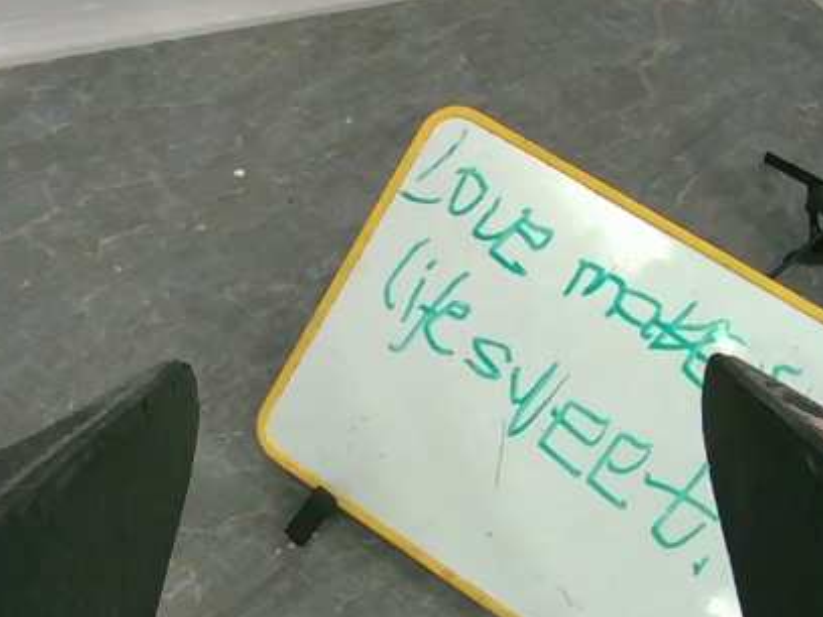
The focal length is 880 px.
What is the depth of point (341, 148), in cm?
63.9
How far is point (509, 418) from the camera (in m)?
0.43
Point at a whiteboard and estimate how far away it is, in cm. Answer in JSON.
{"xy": [483, 404], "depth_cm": 43.6}
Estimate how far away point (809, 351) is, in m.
0.40
